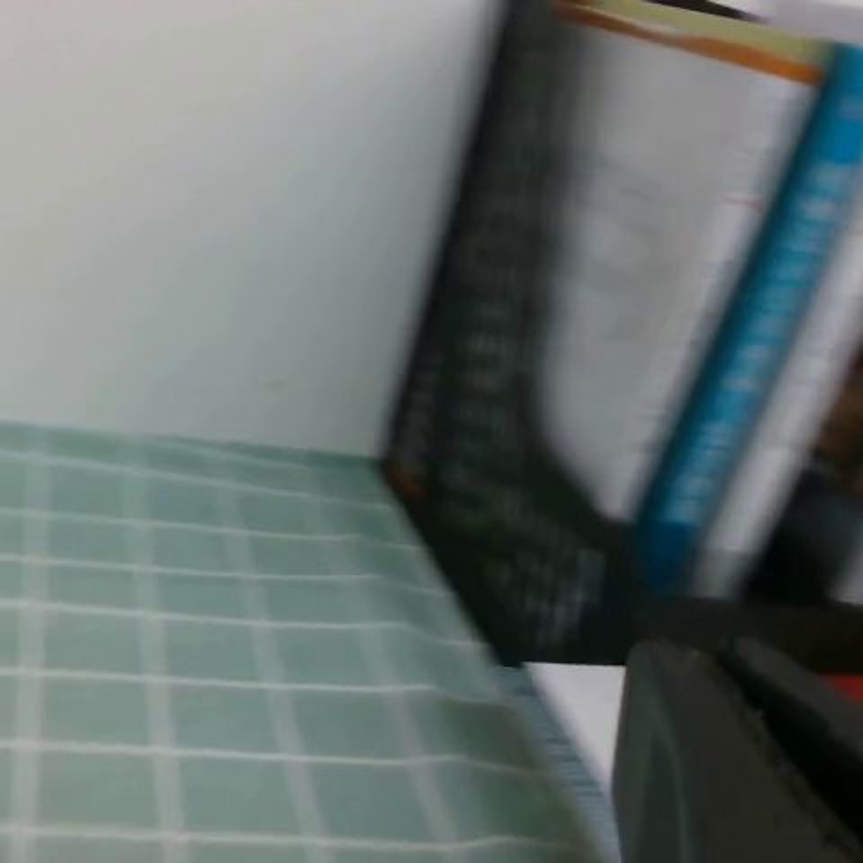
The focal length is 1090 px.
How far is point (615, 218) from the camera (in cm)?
45.6
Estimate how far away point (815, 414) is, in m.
0.416
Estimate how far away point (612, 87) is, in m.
0.465
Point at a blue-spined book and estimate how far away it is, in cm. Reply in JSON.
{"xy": [809, 211], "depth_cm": 38.7}
